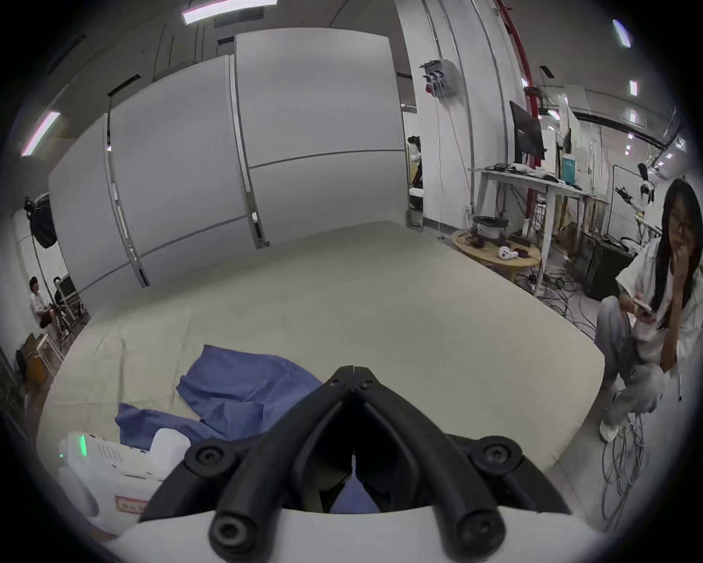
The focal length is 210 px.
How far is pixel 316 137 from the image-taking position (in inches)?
45.67

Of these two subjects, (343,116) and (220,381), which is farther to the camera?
(343,116)

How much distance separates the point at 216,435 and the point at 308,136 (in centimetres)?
151.0

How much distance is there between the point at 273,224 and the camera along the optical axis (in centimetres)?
131.9

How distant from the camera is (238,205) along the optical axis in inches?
46.91

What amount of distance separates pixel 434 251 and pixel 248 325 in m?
0.661

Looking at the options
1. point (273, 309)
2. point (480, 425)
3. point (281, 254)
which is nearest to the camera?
point (480, 425)

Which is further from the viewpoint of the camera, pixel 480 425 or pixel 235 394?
pixel 235 394

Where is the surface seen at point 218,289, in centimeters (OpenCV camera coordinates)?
(-47.7, 2.8, 65.1)

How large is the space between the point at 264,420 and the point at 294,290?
0.381 meters

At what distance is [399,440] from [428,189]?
2.520 m

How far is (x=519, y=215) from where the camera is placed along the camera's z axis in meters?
1.501

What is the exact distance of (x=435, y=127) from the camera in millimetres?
1635

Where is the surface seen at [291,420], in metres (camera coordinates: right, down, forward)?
(-0.022, 0.050, 0.063)

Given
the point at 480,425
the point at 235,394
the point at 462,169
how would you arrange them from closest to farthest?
the point at 480,425, the point at 235,394, the point at 462,169

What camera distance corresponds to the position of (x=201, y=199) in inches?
41.97

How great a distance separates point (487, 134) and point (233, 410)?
2.285 metres

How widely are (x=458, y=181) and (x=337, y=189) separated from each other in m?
1.241

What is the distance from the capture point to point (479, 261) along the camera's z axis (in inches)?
37.80

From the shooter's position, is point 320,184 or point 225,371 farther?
point 320,184

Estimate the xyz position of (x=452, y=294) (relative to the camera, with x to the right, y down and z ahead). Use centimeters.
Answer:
(26.2, 3.3, 50.0)

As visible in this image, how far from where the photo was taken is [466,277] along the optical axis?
561 millimetres

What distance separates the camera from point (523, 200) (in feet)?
4.559
